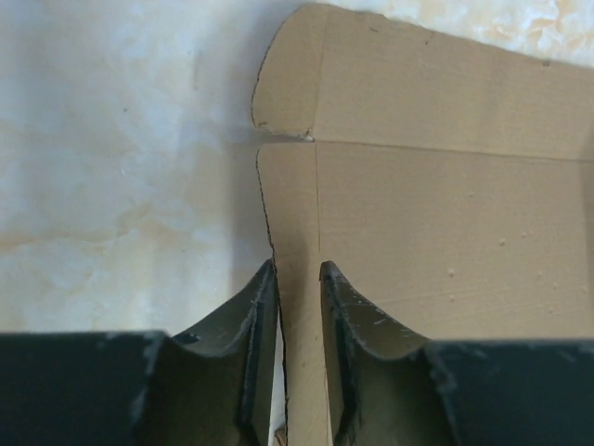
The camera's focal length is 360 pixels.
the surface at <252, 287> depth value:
111 mm.
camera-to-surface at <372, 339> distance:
73 mm.
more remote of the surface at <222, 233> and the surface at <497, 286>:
The surface at <497, 286>.
